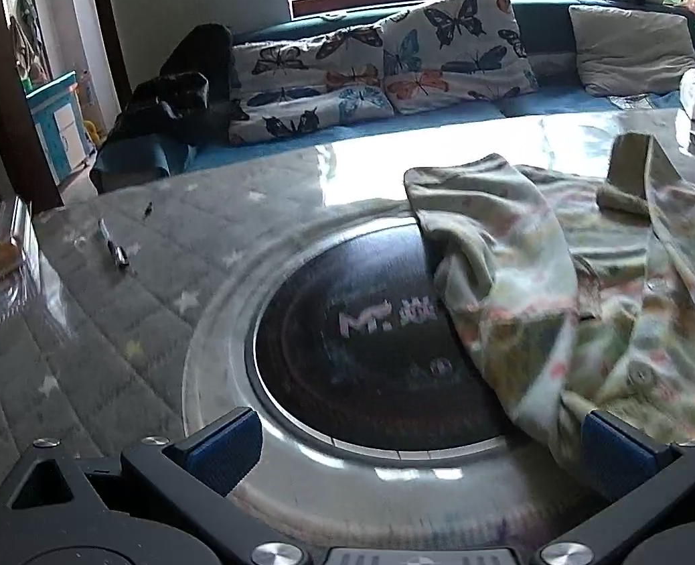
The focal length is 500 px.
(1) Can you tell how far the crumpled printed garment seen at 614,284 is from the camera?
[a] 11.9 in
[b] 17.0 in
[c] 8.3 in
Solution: a
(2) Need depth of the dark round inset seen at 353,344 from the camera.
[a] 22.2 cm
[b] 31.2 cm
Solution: b
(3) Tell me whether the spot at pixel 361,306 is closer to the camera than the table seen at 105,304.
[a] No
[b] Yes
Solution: b
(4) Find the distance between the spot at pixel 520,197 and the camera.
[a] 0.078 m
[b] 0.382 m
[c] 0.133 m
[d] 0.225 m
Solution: b
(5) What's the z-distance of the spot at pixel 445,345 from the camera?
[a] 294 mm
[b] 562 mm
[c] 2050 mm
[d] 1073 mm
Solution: a
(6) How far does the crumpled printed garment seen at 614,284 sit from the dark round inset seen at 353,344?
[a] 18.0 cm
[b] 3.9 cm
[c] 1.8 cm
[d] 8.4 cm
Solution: a
